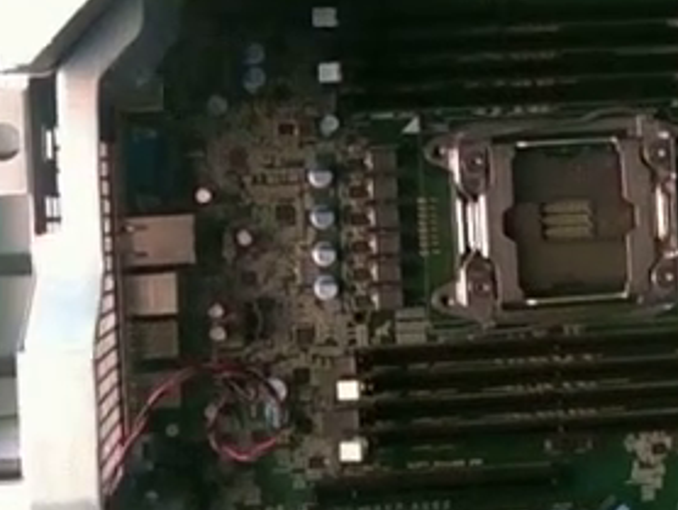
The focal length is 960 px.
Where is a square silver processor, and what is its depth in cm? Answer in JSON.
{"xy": [567, 206], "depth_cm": 36.2}
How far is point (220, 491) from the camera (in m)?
0.358
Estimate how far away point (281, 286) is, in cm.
36.1
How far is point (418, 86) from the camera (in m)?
0.363
